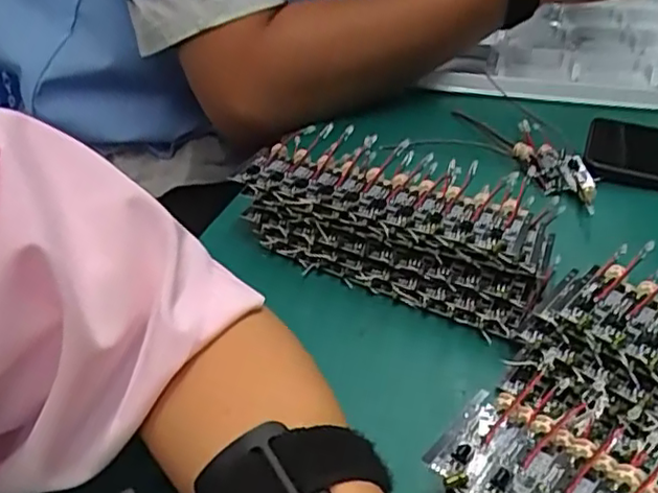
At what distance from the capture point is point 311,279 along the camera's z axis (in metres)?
0.369

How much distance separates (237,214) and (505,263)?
0.505 ft

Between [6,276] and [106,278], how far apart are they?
3.7cm

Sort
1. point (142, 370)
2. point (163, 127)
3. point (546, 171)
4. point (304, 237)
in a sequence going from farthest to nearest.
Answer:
1. point (163, 127)
2. point (546, 171)
3. point (304, 237)
4. point (142, 370)

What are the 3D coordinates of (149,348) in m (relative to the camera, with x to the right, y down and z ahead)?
(-0.060, 0.034, 0.220)

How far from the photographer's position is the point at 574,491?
22.3 cm

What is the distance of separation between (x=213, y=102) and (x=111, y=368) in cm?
34.5

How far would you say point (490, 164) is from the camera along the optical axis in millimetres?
489

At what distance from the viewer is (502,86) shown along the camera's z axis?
1.837ft

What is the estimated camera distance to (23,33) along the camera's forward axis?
69.4cm

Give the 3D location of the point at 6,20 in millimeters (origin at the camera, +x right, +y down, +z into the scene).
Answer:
(-347, -244, 709)

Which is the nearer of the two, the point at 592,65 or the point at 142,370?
the point at 142,370

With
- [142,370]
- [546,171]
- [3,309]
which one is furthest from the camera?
[546,171]

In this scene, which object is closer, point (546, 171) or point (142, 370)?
point (142, 370)

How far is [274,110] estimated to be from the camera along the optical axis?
56.3 centimetres

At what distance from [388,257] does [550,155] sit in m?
0.178

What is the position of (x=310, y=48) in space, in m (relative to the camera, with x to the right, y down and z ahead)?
(-0.014, -0.149, 0.494)

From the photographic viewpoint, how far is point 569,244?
1.255 feet

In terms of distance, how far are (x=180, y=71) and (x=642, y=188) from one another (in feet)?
1.190

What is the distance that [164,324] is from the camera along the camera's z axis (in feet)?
0.719

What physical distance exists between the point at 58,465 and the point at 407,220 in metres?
0.198

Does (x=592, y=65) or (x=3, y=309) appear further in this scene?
(x=592, y=65)

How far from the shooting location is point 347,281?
36.0cm
